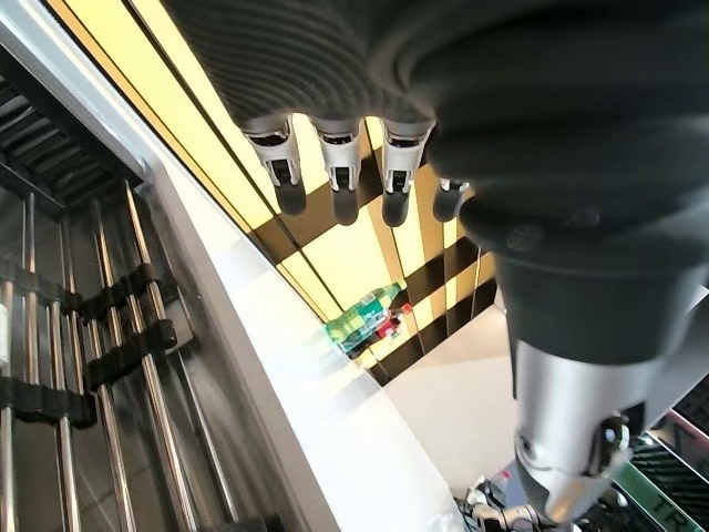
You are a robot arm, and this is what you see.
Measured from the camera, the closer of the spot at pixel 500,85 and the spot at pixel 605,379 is the spot at pixel 500,85.
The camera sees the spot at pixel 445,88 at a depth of 0.061 m.
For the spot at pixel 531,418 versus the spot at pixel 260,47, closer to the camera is the spot at pixel 260,47.
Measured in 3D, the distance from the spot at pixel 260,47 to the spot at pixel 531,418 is 0.134 m.
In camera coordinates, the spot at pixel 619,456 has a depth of 0.119 m.
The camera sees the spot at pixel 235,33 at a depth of 0.069 m.
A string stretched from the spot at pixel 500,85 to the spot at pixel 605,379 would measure 0.081 m.
